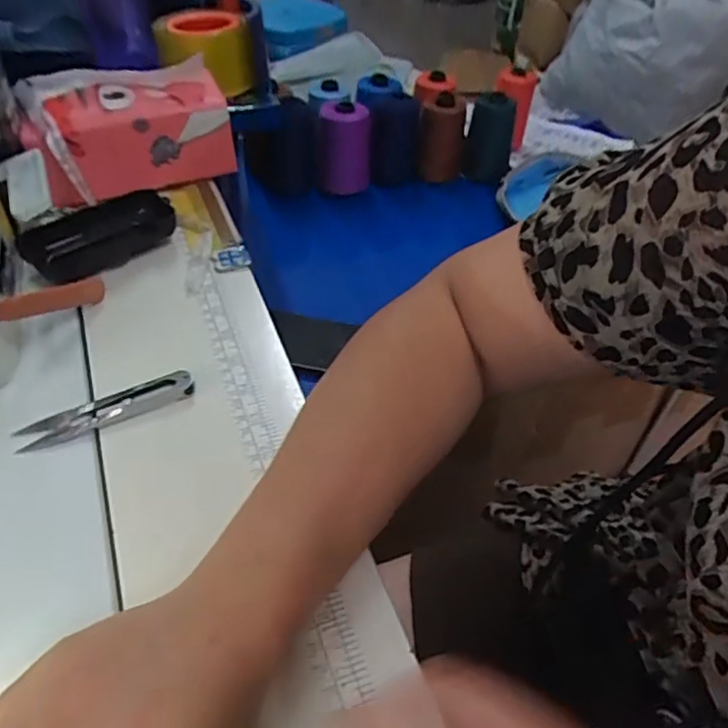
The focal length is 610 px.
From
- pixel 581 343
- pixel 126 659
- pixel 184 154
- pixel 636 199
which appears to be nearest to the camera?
pixel 126 659

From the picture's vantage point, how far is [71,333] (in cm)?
41.1

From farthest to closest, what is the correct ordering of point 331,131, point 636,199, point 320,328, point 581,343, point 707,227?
point 331,131 > point 320,328 > point 581,343 > point 636,199 > point 707,227

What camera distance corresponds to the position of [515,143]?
0.988m

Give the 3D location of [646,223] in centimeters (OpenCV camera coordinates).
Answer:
(12.2, -6.0, 26.3)

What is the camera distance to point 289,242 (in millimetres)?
910

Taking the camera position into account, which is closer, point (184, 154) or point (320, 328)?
point (184, 154)

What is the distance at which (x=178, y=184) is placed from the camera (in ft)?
1.800

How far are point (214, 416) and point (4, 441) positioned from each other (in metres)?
0.119

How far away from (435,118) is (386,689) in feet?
2.689

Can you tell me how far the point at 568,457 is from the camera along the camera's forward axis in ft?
2.506

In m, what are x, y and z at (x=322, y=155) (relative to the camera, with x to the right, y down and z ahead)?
(-0.054, -0.274, 0.801)

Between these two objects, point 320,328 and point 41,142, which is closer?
point 41,142

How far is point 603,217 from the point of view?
0.281 metres

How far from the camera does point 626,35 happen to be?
5.492 ft

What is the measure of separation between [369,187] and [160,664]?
0.769m

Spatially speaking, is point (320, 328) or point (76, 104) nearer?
point (76, 104)

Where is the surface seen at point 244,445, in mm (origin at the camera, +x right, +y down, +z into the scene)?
(-70, 47, 357)

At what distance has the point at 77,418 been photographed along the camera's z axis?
1.191 ft

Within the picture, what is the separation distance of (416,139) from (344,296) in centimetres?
27.8

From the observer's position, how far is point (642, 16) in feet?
5.503

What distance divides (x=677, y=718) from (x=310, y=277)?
79.6cm

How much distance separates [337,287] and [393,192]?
0.597 ft
